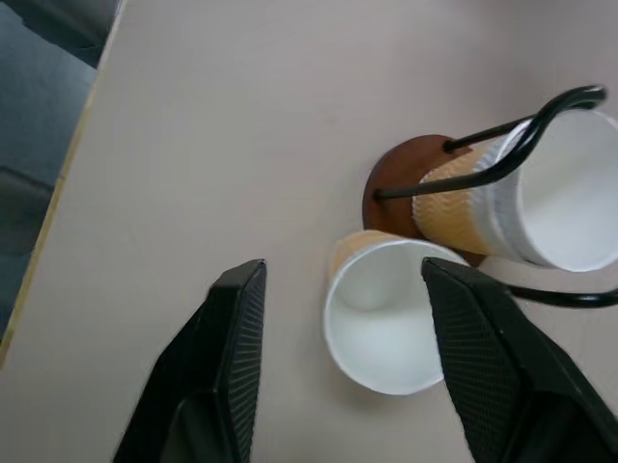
Input: What is the Euclidean distance between the surface at [279, 87] and the surface at [416, 128]? Round it. Don't use digits.
Output: Ten centimetres
Input: What is the Euclidean distance between the surface at [191, 86] and the surface at [59, 193]? Round it. Don't use digits.
Output: Ten centimetres
Input: What is the Euclidean distance between the surface at [172, 22] and the surface at [310, 309]? Round it. Don't use digits.
Output: Twenty centimetres
Input: Camera-wise, the surface at [279, 87] or the surface at [59, 193], which is closer?
Output: The surface at [59, 193]
Input: Find the distance between the surface at [167, 373] and the camera. Round it. Don't use digits.
Output: Six centimetres
Input: Let me know the depth of the surface at [172, 22]. Round it. Don't use digits.
Output: Twenty-two centimetres
